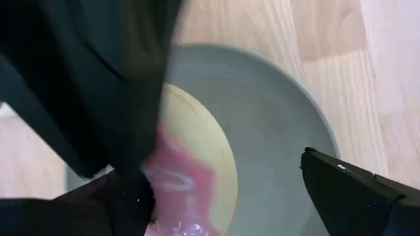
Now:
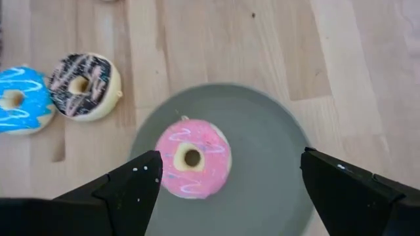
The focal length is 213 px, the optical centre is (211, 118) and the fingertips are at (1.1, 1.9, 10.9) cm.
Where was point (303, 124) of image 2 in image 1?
[320, 95]
